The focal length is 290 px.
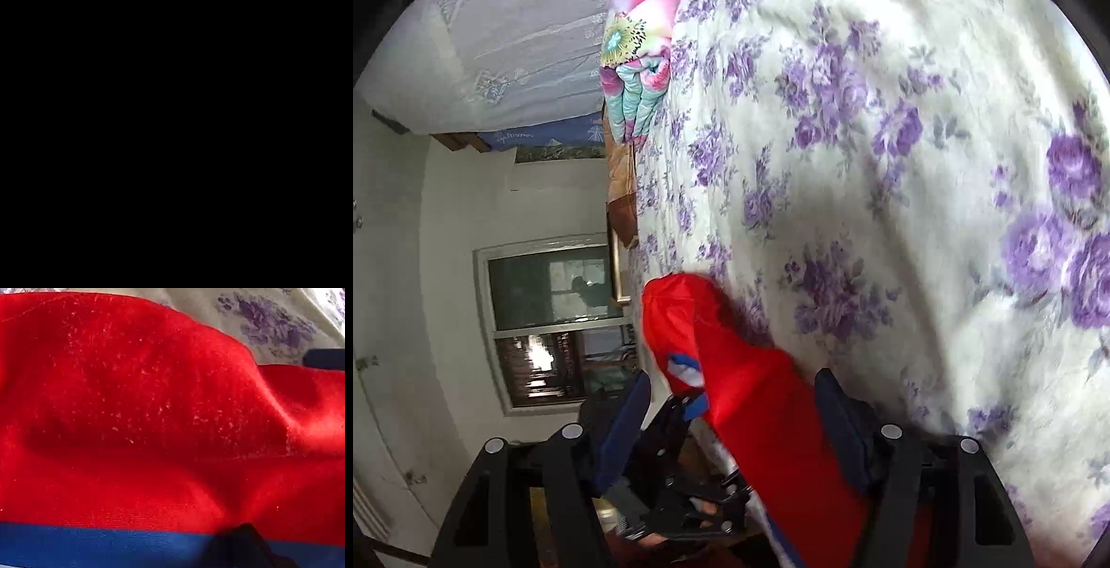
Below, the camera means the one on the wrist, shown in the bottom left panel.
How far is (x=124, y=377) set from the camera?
95mm

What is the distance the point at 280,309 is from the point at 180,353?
0.108 metres

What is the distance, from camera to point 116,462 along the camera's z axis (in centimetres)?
9.9

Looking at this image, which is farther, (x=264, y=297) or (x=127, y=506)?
(x=264, y=297)

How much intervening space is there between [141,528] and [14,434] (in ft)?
0.184

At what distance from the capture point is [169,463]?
0.103 metres

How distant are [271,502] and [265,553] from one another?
0.025 meters

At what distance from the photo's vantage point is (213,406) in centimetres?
9.9

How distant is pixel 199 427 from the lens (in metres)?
0.100

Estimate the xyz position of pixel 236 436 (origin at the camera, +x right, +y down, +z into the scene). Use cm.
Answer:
(2.3, 0.3, 10.2)

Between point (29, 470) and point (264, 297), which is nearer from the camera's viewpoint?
point (29, 470)

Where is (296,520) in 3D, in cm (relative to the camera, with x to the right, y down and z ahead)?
(5.2, 3.6, 10.6)

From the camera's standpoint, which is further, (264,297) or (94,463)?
(264,297)

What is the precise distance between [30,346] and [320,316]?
0.183m

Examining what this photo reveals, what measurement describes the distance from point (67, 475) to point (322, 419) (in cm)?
10.3

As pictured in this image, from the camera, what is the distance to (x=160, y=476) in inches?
3.97

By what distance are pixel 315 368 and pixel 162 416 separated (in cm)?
9.1

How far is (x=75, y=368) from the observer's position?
0.094 m

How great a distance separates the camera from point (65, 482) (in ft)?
0.307

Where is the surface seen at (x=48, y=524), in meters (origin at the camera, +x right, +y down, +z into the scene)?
(-0.041, 0.033, 0.088)

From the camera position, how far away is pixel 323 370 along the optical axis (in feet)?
0.422
